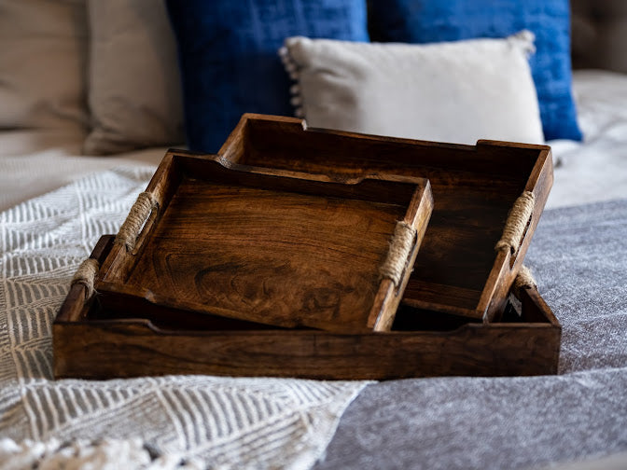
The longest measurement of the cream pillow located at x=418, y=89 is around 384 millimetres.
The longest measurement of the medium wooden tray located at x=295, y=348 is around 501 millimetres.
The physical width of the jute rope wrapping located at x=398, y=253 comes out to 20 millimetres.
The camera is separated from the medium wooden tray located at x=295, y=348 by 1056 millimetres.
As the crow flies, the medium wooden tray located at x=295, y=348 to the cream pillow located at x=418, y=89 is 714 millimetres.
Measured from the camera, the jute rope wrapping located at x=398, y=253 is 1085 millimetres away.
